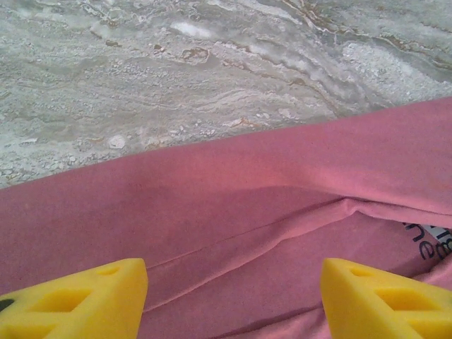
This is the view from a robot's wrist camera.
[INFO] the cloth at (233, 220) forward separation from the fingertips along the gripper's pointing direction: 0.08 m.
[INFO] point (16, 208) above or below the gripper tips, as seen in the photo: Above.
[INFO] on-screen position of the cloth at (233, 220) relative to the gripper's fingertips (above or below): Above.
